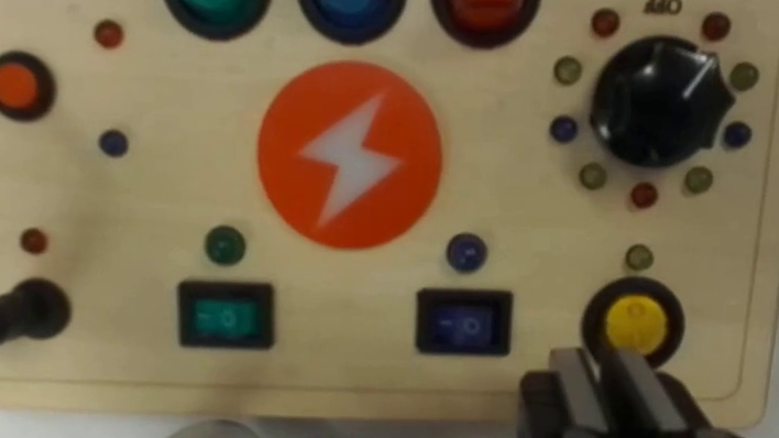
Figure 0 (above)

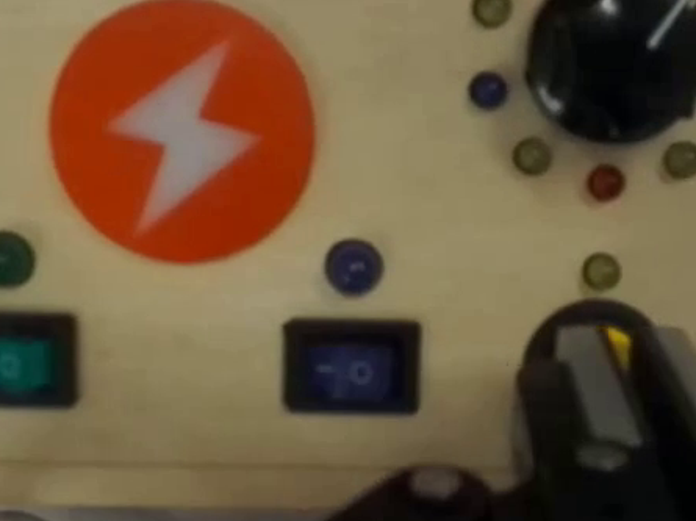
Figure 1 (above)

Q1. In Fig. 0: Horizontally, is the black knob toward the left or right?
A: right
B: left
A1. A

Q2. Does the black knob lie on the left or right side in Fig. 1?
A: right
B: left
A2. A

